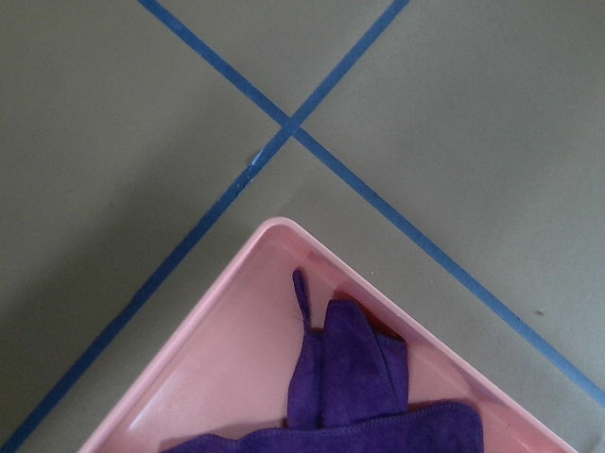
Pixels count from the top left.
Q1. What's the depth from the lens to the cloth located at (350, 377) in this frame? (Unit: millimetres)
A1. 337 millimetres

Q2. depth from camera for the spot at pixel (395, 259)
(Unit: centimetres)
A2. 35.8 centimetres

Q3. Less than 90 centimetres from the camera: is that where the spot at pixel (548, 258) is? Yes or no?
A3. yes

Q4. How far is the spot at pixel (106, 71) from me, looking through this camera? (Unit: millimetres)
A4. 339 millimetres

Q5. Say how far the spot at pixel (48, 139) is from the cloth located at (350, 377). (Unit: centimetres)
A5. 29.4 centimetres

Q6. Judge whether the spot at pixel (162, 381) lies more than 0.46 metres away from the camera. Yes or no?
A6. no

